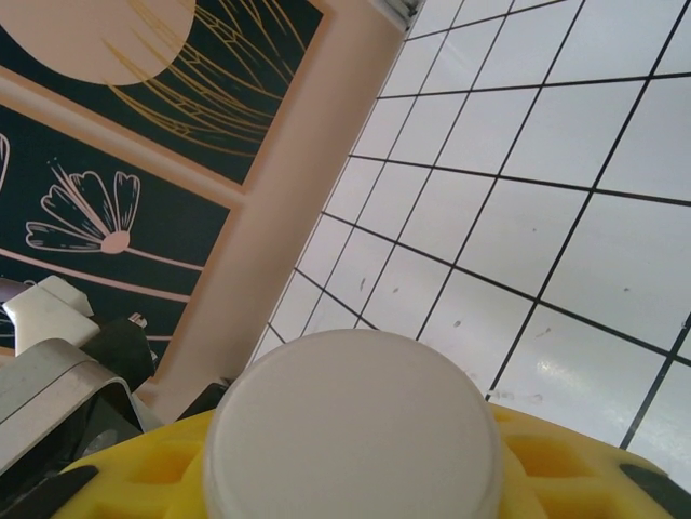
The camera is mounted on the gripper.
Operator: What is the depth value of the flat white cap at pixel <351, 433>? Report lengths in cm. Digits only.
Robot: 6.2
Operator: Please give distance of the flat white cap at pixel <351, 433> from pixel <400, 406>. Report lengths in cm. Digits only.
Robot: 0.9
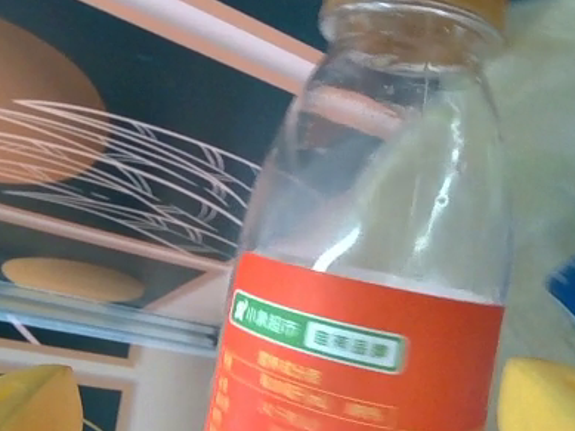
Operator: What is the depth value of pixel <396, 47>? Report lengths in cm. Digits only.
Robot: 11.8
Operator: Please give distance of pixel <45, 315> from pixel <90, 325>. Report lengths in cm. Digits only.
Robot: 6.5
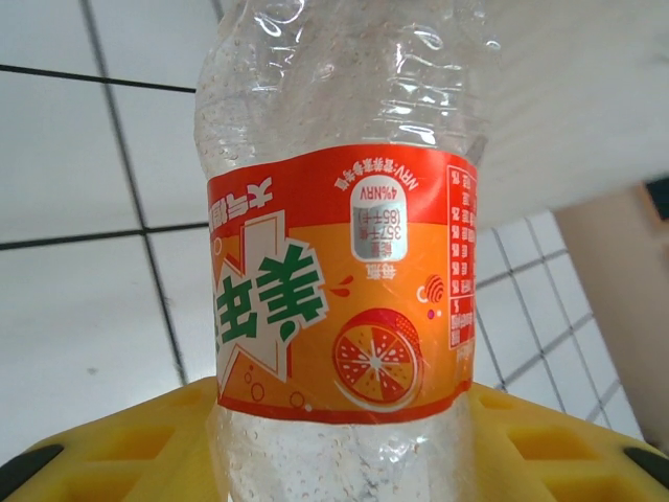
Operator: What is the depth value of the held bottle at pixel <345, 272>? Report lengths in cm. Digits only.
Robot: 6.4
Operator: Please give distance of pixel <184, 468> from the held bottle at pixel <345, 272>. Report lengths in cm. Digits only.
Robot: 3.8
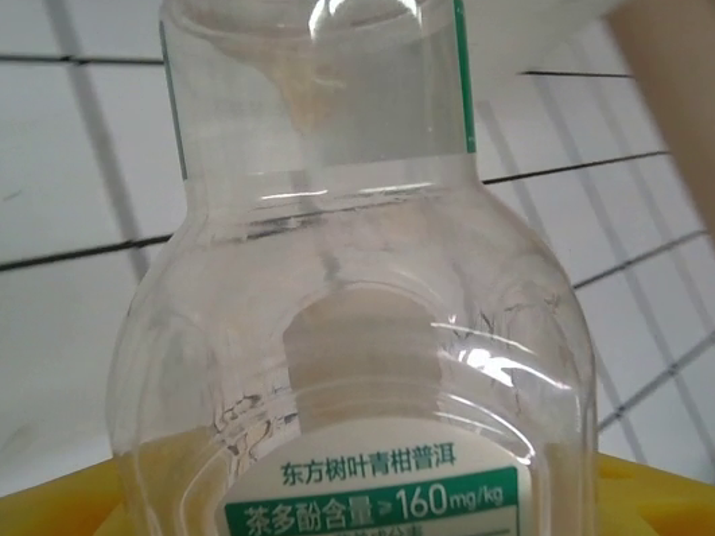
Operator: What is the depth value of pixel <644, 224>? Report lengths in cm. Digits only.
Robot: 51.5
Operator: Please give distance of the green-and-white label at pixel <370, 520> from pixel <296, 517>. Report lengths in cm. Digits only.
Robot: 0.7
